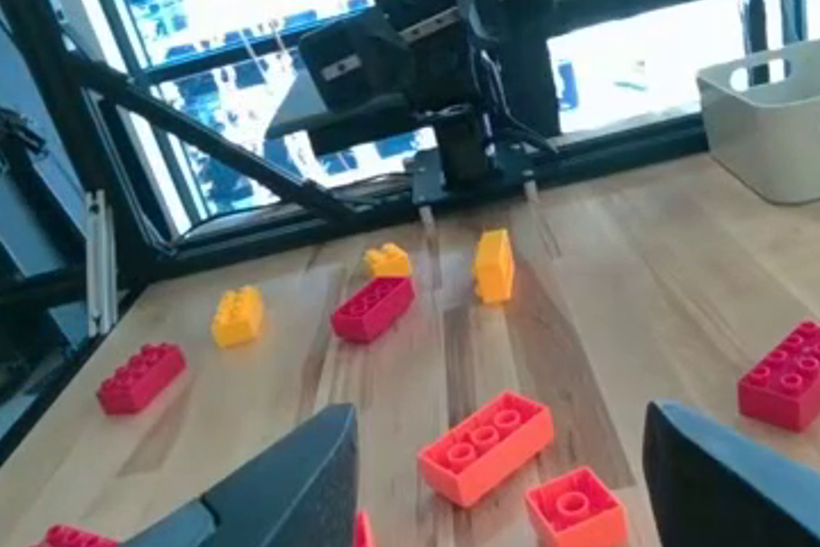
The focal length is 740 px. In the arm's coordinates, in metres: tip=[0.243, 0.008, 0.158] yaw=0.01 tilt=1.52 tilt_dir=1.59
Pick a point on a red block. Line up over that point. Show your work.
Red block: pixel (807, 370)
Going straight down, the gripper lands: below the image
Error right in the image ≈ 0.135 m
Error up in the image ≈ 0.218 m
Image right, in the arm's axes = (cos(yaw), sin(yaw)) = (cos(0.01), sin(0.01)) = (1.000, 0.010)
Image up, in the arm's axes = (-sin(yaw), cos(yaw)) = (-0.010, 1.000)
Move = error right × image right + error up × image up = 0.135 × (1.000, 0.010) + 0.218 × (-0.010, 1.000) = (0.133, 0.219) m
New position = tip + move = (0.243, 0.008) + (0.133, 0.219) = (0.376, 0.227) m
Distance to move = √(0.133² + 0.219²) = 0.256 m
Lined up already (within 0.02 m)? 0.256 ≥ 0.02, so no
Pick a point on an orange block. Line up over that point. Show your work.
Orange block: pixel (488, 445)
Going straight down, the gripper lands: below the image
Error right in the image ≈ -0.021 m
Error up in the image ≈ 0.212 m
Image right, in the arm's axes = (cos(yaw), sin(yaw)) = (cos(0.01), sin(0.01)) = (1.000, 0.010)
Image up, in the arm's axes = (-sin(yaw), cos(yaw)) = (-0.010, 1.000)
Move = error right × image right + error up × image up = -0.021 × (1.000, 0.010) + 0.212 × (-0.010, 1.000) = (-0.023, 0.212) m
New position = tip + move = (0.243, 0.008) + (-0.023, 0.212) = (0.220, 0.220) m
Distance to move = √((-0.023)² + 0.212²) = 0.213 m
Lined up already (within 0.02 m)? 0.213 ≥ 0.02, so no
